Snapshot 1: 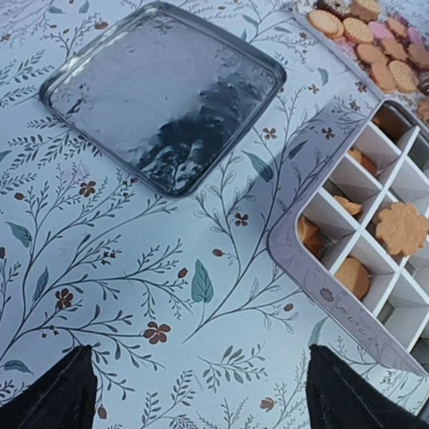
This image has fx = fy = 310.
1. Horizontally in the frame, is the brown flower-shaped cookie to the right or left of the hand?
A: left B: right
B
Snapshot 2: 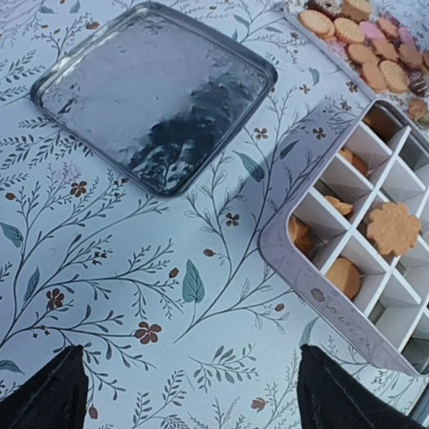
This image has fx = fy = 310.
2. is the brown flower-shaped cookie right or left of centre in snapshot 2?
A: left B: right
B
